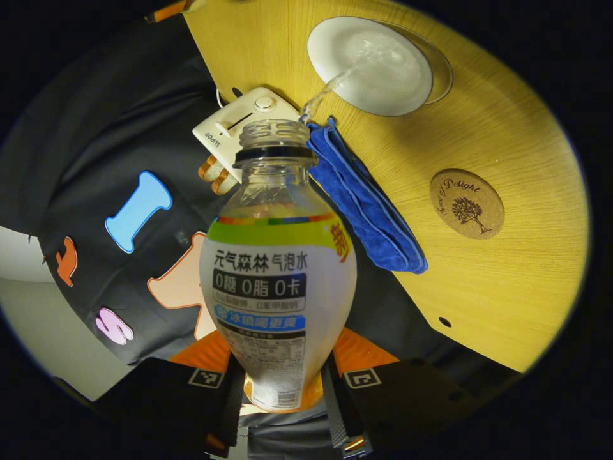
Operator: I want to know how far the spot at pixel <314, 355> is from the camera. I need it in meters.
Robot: 0.075 m
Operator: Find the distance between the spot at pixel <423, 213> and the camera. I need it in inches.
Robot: 8.9 in
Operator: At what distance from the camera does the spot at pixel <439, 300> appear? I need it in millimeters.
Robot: 360 mm
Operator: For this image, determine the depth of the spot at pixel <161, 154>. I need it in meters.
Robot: 0.507 m
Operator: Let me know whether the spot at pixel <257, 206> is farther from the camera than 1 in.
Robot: yep
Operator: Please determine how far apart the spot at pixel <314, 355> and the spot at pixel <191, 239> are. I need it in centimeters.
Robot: 61.7 cm
